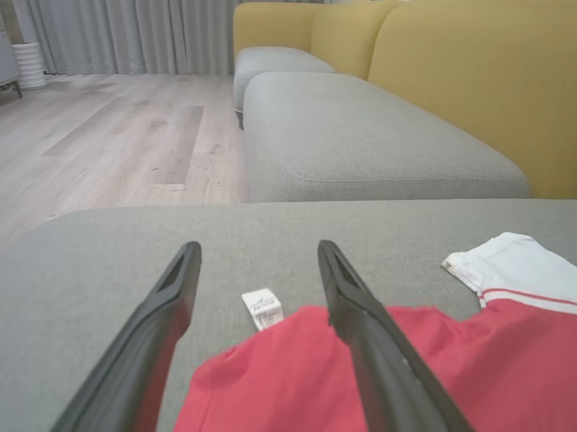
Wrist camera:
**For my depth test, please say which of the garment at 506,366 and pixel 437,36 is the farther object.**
Pixel 437,36.

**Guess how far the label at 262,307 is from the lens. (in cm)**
Roughly 24.2 cm.

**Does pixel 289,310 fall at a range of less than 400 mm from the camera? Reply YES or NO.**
YES.

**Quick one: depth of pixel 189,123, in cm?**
Roughly 178.7 cm.

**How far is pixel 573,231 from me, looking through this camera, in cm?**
Roughly 38.9 cm.

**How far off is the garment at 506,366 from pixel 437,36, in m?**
Roughly 1.130 m.

